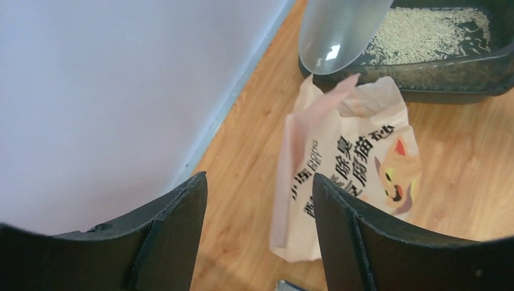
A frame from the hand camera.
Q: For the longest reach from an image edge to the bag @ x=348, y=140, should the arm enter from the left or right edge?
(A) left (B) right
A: A
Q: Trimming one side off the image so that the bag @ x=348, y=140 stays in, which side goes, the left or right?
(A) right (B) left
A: B
